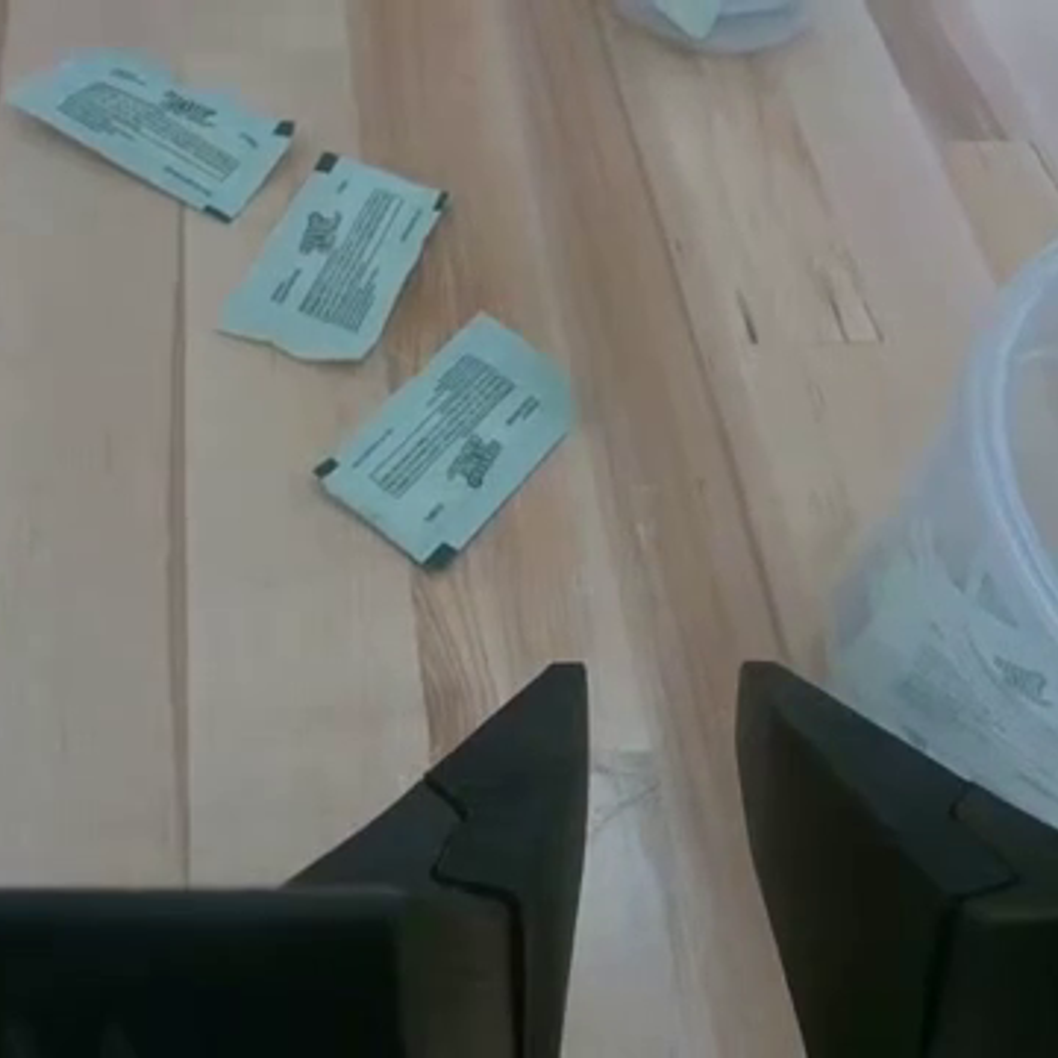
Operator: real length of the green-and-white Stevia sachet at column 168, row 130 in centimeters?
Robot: 6.1
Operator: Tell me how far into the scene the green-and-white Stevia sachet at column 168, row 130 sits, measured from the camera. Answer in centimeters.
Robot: 23.9
